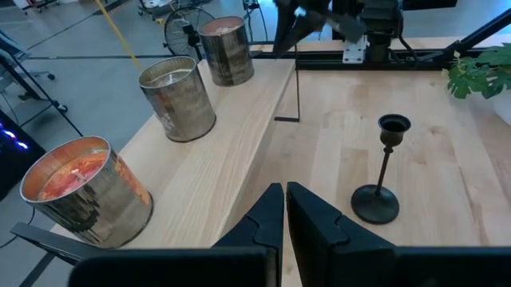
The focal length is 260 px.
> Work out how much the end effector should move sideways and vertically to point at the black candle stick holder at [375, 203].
Right 6.6 inches; down 6.3 inches.
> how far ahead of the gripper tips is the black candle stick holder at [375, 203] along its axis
9.5 inches.
